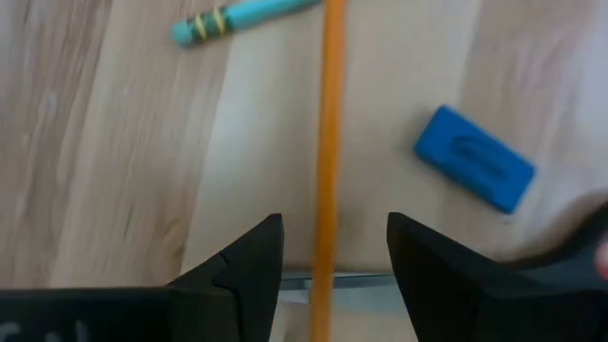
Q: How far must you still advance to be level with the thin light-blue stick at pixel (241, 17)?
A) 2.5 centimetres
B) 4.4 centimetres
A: A) 2.5 centimetres
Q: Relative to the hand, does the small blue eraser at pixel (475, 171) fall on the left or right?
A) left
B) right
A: B) right
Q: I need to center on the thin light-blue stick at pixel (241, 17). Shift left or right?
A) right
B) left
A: B) left
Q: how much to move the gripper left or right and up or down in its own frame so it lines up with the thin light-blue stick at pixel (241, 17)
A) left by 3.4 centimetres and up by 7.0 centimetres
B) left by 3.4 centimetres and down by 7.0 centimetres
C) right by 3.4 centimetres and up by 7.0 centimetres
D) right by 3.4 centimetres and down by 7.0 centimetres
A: A) left by 3.4 centimetres and up by 7.0 centimetres
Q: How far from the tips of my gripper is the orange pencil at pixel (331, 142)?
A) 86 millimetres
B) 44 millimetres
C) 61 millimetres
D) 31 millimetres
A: D) 31 millimetres
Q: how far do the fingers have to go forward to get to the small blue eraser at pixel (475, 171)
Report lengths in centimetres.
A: 1.3 centimetres.
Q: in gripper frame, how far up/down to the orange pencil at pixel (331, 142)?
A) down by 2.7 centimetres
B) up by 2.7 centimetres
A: B) up by 2.7 centimetres
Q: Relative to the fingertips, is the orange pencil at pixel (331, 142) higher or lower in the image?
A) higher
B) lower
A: A) higher
